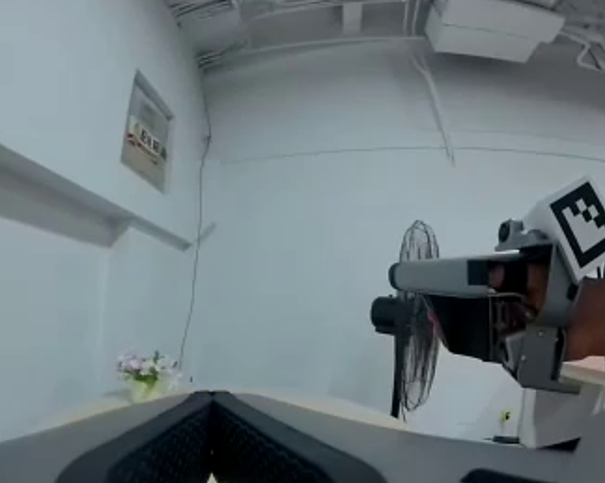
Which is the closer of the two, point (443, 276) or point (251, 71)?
Point (443, 276)
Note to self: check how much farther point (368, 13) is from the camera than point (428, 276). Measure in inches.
Approximately 71.8 inches
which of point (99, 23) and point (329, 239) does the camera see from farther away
Point (329, 239)
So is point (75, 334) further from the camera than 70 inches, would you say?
Nope
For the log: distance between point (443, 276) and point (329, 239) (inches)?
Approximately 64.5 inches
